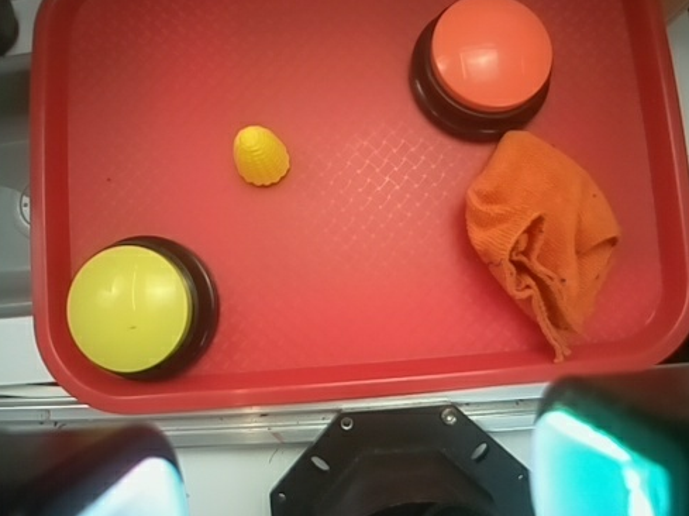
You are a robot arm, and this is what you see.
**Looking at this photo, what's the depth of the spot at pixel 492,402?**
29.5 cm

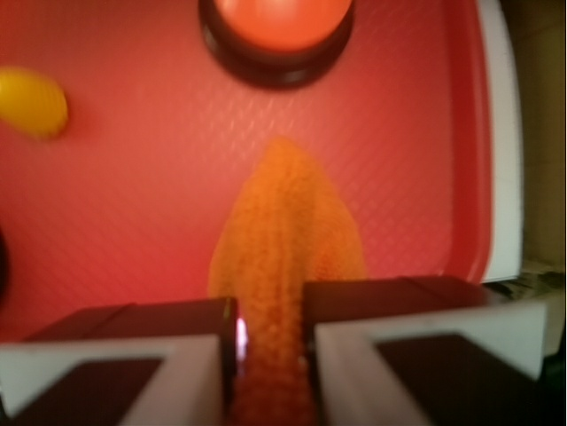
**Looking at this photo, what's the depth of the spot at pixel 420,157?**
19.6 cm

